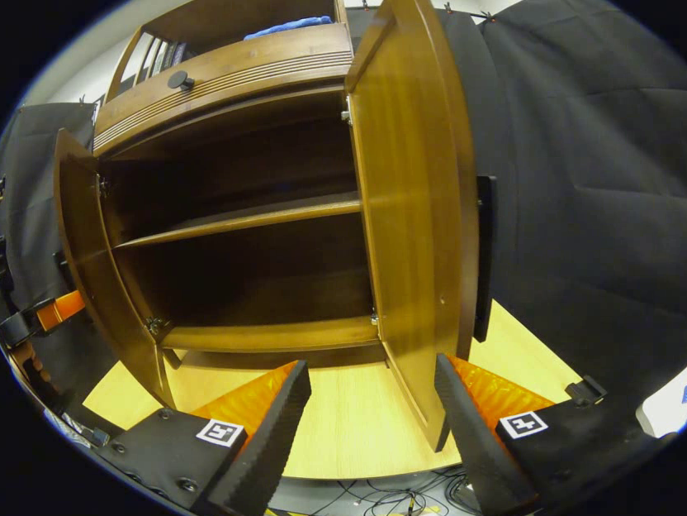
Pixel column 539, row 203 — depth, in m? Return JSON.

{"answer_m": 0.769}

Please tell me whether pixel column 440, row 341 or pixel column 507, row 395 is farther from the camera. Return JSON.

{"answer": "pixel column 440, row 341"}

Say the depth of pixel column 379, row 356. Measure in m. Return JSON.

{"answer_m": 0.579}

